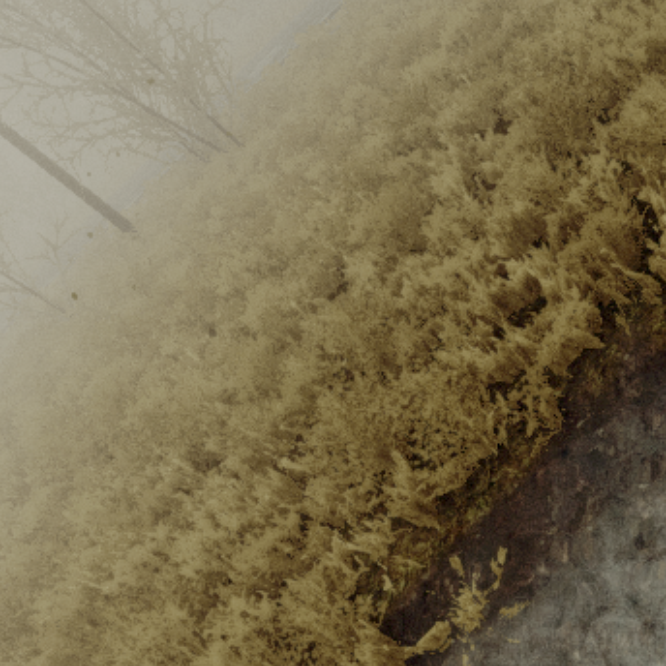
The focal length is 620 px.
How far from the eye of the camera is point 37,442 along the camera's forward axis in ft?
29.4

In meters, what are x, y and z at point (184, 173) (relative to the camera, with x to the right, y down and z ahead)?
(-3.90, -4.34, 16.52)

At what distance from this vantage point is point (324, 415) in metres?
4.43

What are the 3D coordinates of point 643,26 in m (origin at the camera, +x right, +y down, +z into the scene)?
(2.36, -2.32, 4.21)

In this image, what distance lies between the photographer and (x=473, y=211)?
4.79 metres

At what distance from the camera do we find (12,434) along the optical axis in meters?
11.4

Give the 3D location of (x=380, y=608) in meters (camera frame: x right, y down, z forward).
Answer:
(0.27, 1.41, 3.50)

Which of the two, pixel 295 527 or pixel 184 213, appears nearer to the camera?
pixel 295 527

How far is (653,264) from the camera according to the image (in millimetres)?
3199

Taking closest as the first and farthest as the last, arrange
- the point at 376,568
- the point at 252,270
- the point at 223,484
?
1. the point at 376,568
2. the point at 223,484
3. the point at 252,270

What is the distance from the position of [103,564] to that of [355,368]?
96.1 inches

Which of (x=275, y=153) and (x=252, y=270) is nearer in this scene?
(x=252, y=270)

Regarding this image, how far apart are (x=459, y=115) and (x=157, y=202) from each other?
38.0 feet

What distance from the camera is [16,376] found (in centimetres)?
1324

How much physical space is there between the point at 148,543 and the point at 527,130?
4640mm

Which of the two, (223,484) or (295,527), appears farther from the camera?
(223,484)

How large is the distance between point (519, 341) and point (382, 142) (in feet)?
13.7

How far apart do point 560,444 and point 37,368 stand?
12.2 meters

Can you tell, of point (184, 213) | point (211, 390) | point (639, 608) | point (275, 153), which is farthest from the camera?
point (184, 213)

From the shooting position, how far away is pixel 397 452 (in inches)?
165

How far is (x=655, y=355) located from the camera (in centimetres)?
330

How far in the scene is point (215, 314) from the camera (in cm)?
797
